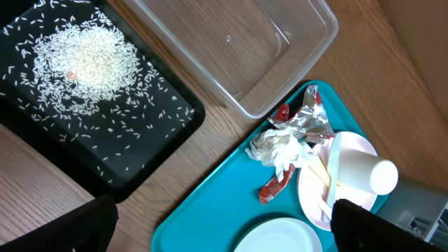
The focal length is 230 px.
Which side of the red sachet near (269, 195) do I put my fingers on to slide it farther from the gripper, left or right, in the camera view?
Left.
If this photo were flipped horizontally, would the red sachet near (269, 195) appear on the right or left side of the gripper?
Left.
